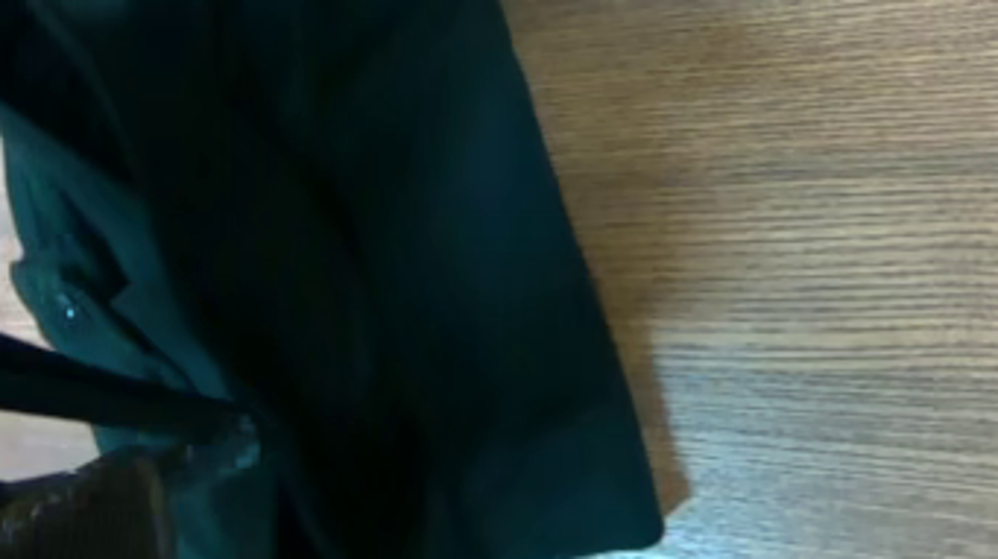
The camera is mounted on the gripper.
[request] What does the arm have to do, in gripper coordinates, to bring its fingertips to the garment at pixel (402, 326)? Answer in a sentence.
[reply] You'd move 7.2cm left, 9.2cm down and 16.0cm forward.
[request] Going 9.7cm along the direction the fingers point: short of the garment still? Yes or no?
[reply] Yes
